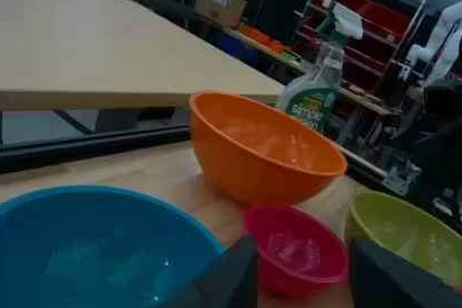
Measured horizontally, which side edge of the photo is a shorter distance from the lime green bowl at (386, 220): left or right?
Right.

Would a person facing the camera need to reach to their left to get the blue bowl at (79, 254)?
No.

